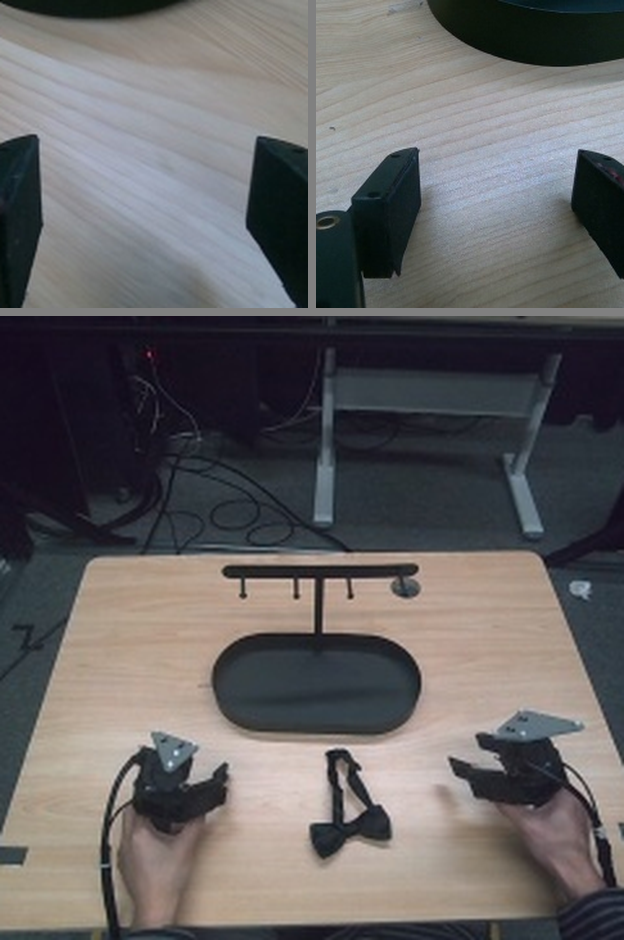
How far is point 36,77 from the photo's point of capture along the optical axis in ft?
0.529

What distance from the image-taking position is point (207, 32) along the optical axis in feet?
0.584

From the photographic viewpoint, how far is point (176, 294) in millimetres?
126

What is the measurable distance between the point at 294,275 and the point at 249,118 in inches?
3.10

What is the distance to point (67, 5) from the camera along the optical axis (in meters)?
0.170

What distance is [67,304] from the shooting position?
122mm

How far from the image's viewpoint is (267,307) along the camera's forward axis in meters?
0.127

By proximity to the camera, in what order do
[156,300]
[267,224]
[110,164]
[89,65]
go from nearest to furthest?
[267,224] → [156,300] → [110,164] → [89,65]

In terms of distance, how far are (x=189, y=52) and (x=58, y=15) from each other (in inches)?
2.10

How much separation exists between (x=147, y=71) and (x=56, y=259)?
0.250 feet

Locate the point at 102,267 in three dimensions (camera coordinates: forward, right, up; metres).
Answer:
(0.128, -0.015, -0.033)

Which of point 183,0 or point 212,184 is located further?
point 183,0

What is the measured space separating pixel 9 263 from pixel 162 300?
0.207 feet

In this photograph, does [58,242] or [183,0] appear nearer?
[58,242]

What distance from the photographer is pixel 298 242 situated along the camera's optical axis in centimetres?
8.7

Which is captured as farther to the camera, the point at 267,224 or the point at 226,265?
the point at 226,265

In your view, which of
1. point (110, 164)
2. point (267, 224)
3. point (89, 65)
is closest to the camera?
point (267, 224)

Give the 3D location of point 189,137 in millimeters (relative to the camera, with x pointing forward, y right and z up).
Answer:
(153, 11, 6)

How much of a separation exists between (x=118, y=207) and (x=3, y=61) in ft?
0.242

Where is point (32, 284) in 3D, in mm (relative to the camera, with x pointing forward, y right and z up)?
(124, -35, -37)

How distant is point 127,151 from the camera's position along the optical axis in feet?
0.486

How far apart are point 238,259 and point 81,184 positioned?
0.052 meters

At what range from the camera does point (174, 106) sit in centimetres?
15.9
